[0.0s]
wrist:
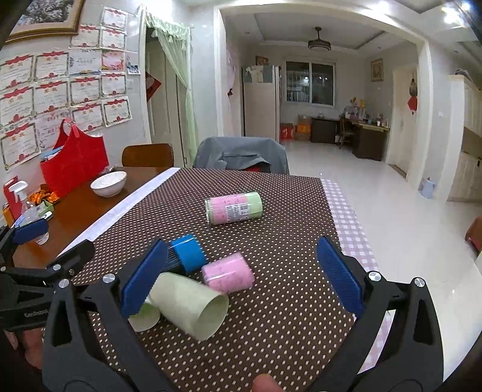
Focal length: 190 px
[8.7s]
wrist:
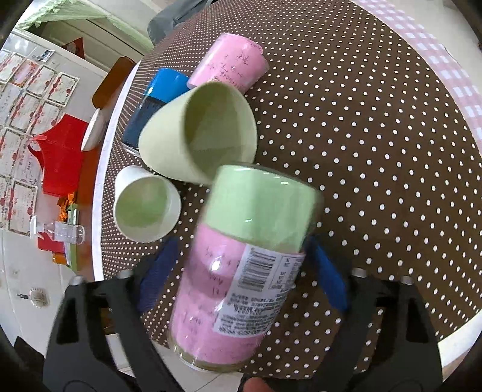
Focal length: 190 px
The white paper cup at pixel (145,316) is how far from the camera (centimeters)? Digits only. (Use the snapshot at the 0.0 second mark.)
20.9

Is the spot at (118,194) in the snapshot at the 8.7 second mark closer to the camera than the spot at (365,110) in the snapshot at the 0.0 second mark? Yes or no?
yes

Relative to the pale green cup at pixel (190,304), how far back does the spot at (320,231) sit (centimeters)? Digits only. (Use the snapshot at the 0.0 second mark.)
21.8

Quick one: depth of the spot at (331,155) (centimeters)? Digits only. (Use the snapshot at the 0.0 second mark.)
345.4

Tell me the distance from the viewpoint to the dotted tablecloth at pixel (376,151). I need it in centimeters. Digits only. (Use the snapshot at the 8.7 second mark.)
11.0

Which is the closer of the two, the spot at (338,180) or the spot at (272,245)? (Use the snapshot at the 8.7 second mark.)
spot at (272,245)

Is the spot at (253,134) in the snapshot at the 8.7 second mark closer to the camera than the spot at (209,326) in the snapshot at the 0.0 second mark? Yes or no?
yes

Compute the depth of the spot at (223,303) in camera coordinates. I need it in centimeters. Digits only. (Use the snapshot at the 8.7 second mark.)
7.8

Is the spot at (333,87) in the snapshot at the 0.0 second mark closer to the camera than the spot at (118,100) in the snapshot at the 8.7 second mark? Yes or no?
no

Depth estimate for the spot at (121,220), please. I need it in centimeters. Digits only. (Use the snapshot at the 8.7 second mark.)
15.1

